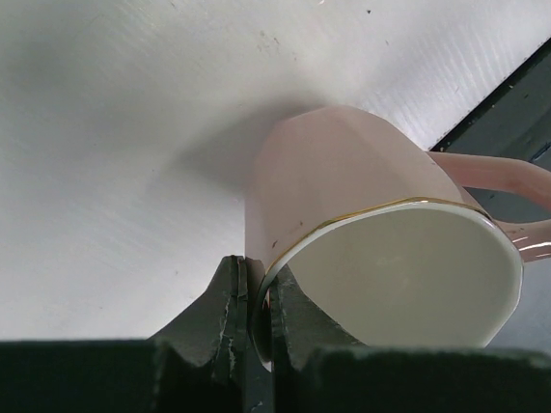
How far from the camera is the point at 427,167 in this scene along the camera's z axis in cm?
13.0

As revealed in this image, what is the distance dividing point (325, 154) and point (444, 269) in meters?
0.061

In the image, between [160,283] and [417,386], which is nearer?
[417,386]

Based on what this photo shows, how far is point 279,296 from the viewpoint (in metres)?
0.102

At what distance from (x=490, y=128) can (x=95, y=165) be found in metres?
0.225

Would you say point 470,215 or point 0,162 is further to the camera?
point 0,162

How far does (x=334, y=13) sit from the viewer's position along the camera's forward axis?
0.627 feet

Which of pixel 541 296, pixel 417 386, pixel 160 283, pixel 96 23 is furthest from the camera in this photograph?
pixel 541 296

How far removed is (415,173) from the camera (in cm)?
12.3

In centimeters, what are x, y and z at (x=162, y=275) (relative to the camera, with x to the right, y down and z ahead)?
(-6.3, 3.8, 23.0)

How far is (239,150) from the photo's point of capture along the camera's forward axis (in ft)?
0.685

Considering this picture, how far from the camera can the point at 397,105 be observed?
22.6cm

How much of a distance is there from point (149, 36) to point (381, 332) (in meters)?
0.150

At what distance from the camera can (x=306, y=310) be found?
0.094 m

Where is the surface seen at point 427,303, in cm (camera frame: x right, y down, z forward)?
(5.7, 3.6, 15.7)

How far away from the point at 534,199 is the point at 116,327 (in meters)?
0.217

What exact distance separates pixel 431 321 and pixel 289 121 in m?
0.110

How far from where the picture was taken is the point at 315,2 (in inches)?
7.32

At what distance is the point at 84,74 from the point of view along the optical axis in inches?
6.67

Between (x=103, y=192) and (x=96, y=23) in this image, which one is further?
(x=103, y=192)

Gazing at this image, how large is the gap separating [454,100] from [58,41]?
199 millimetres

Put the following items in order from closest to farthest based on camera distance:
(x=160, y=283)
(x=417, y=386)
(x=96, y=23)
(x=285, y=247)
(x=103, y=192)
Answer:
(x=417, y=386) < (x=285, y=247) < (x=96, y=23) < (x=103, y=192) < (x=160, y=283)

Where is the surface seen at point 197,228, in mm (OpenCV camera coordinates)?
(-42, 12, 223)
